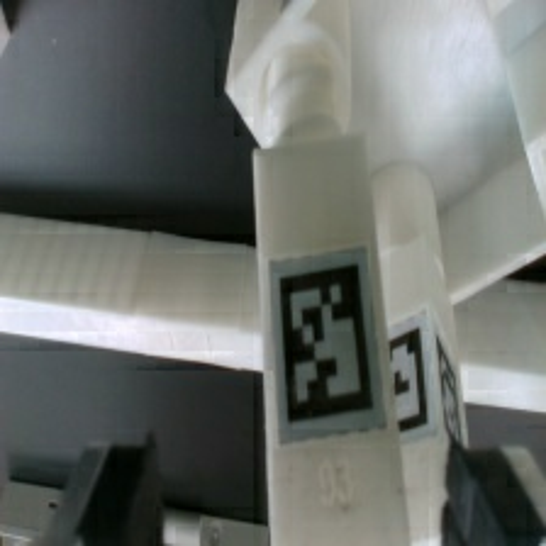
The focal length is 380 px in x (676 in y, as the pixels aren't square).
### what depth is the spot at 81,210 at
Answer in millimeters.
203 millimeters, roughly.

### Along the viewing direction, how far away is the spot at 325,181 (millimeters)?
Somewhere near 100 millimeters.

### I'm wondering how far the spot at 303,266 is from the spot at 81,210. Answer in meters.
I'd say 0.153 meters.

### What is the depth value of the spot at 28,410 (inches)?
It's roughly 13.1 inches from the lens.

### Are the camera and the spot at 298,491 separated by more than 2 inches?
Yes.

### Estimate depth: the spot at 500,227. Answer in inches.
I'd say 6.0 inches.

